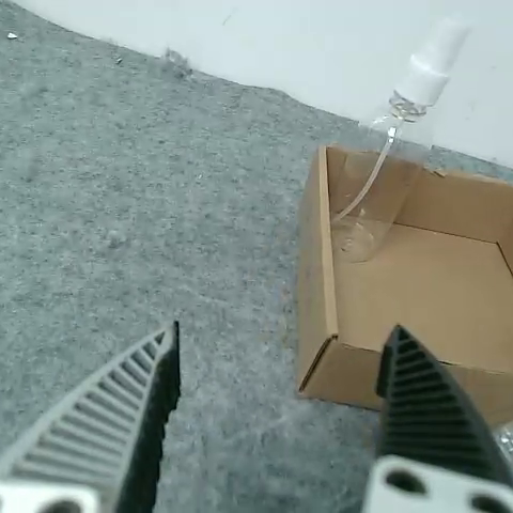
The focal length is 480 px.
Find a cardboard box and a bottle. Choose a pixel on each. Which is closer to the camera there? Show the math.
Cardboard box: at (476, 267), depth ≈ 32.3 cm
Bottle: at (378, 175), depth ≈ 27.7 cm
Compare the depths: 27.7 < 32.3
Closer to the camera: bottle
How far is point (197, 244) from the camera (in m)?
0.293
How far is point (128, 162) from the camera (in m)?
0.342
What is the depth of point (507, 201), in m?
0.322
